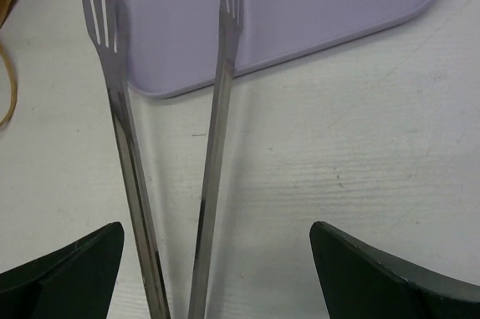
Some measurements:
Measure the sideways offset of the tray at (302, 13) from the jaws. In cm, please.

right by 5.6 centimetres

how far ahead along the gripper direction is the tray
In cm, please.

~14.1 centimetres

